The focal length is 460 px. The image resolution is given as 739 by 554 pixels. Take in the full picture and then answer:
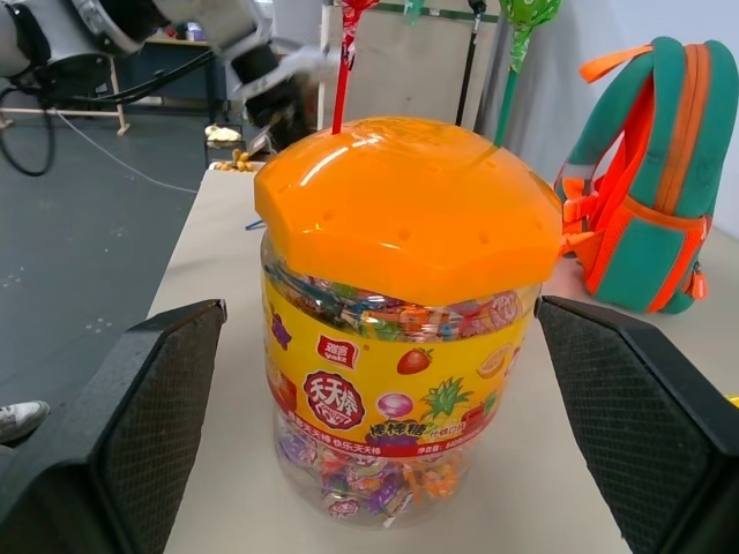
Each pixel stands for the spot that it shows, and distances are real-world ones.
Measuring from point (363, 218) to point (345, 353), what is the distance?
0.168ft

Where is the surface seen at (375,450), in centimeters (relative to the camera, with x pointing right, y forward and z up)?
(0.6, 19.2, -7.4)

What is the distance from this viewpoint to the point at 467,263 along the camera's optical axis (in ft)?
0.486

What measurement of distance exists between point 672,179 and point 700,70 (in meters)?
0.086

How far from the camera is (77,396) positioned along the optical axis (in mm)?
63

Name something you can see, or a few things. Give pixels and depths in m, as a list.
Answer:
- jar [398, 336]: 0.159 m

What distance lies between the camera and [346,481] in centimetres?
21.9

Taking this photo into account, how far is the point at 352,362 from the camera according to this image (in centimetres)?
16.9

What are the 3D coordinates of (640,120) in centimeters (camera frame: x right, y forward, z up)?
(26.1, 42.3, 14.6)

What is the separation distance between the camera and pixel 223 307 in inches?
3.97

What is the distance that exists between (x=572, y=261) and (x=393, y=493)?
384mm

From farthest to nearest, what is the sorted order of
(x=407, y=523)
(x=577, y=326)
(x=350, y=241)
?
(x=407, y=523), (x=350, y=241), (x=577, y=326)

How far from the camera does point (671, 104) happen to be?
363 mm

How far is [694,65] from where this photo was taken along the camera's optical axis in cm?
36.5

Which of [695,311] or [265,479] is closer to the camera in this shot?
[265,479]

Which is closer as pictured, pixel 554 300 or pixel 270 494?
pixel 554 300

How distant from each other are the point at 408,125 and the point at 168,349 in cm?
15.3

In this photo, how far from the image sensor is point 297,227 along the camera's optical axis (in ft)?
0.502
